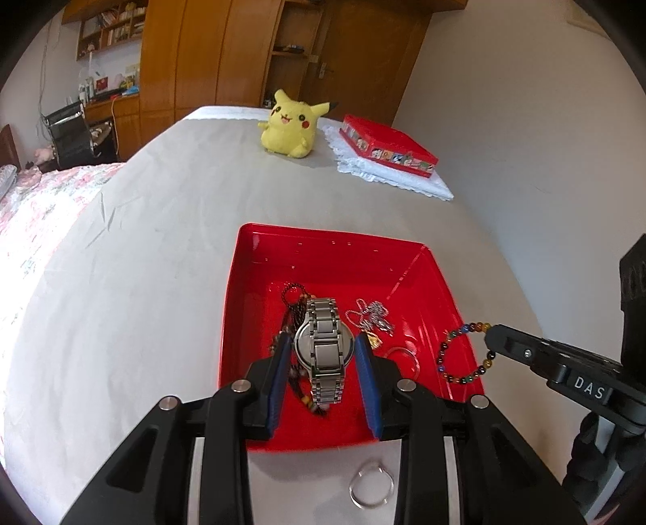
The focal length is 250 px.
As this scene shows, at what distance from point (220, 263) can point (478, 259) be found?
51.0 centimetres

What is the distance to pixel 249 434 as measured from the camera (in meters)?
0.065

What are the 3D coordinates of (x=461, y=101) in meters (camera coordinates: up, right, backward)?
(1.195, 0.950, -1.198)

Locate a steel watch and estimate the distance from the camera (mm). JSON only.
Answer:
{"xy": [321, 350], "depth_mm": 116}

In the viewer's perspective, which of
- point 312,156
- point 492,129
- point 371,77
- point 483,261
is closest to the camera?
point 483,261

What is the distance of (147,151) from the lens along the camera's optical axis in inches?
18.04

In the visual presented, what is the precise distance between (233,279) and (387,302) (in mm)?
207

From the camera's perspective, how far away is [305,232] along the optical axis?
289 millimetres

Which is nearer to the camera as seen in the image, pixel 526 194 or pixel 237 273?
pixel 237 273

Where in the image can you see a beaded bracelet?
[464, 351]

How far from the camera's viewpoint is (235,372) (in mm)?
215

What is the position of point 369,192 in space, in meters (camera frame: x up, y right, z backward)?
(0.184, 0.101, -0.523)

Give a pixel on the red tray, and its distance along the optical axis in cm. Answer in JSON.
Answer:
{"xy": [258, 259], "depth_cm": 31.0}

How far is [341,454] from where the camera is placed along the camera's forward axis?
0.643ft

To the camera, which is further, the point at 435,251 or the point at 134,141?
the point at 134,141

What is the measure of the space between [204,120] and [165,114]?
143.4 cm

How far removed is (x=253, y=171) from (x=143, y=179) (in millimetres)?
241

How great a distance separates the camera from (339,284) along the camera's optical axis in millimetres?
332

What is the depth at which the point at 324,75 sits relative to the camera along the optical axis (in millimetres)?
1830

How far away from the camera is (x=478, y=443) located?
1.86 inches
